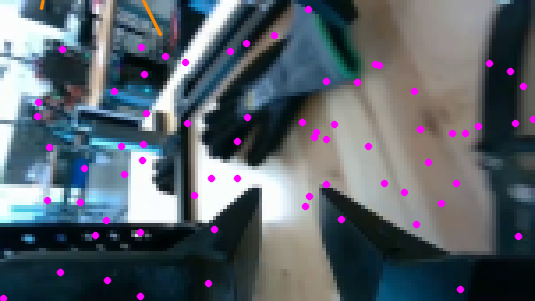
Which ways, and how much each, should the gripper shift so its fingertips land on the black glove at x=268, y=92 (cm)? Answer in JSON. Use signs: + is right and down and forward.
{"right_cm": -1.2, "down_cm": -1.5, "forward_cm": 20.9}
